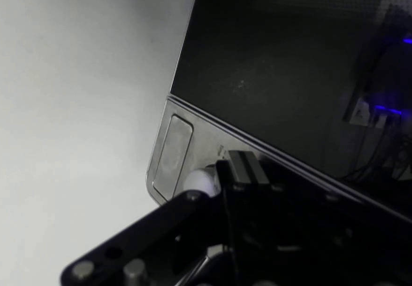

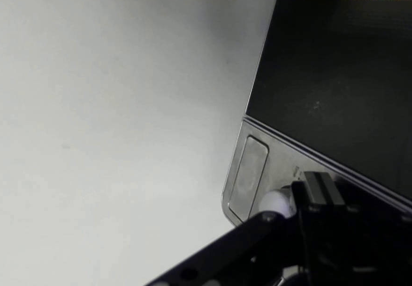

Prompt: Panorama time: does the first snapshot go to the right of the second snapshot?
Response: Yes

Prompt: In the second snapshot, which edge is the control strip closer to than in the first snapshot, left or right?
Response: Right

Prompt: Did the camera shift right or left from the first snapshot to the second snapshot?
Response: Left

